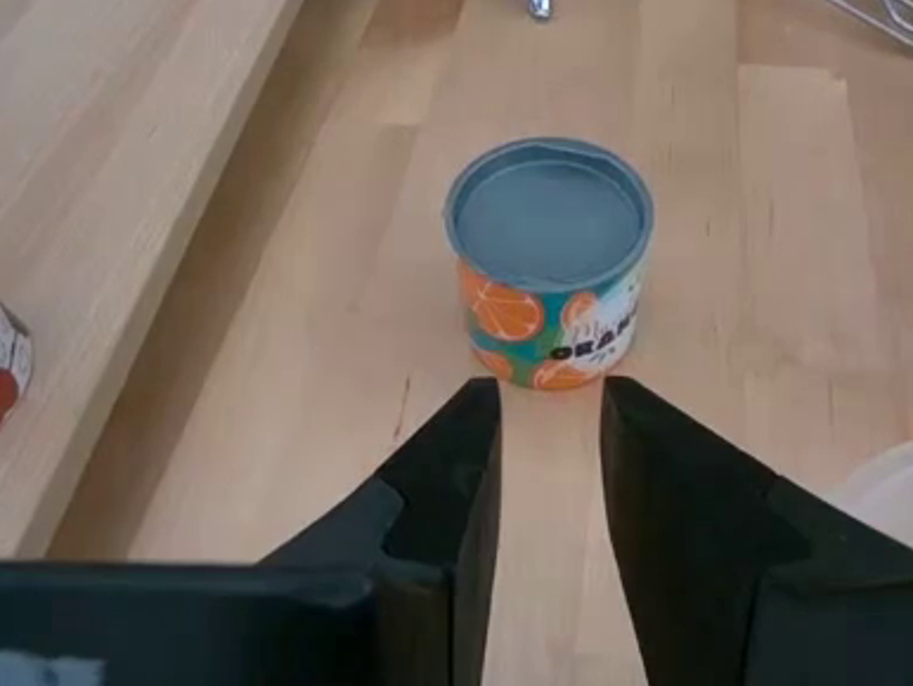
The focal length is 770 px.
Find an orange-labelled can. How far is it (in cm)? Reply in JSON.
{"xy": [549, 289], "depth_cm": 22.0}
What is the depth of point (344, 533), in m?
0.063
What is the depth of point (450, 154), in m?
0.340
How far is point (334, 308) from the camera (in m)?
0.293
